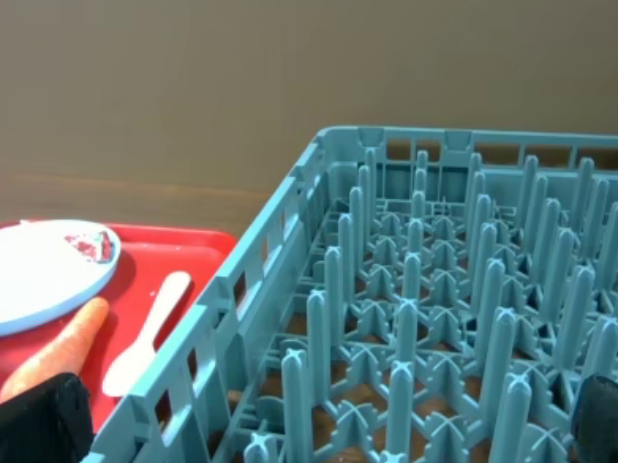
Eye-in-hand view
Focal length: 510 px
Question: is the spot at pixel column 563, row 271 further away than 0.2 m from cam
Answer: yes

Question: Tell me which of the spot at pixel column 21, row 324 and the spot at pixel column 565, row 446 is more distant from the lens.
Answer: It would be the spot at pixel column 21, row 324.

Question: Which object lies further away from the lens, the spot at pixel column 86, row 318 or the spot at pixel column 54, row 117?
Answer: Farther: the spot at pixel column 54, row 117

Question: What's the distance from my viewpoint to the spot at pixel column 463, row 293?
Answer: 0.431 m or so.

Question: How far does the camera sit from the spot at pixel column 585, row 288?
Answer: I'd say 0.311 m.

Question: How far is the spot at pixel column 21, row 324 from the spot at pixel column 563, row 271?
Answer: I'd say 0.424 m.

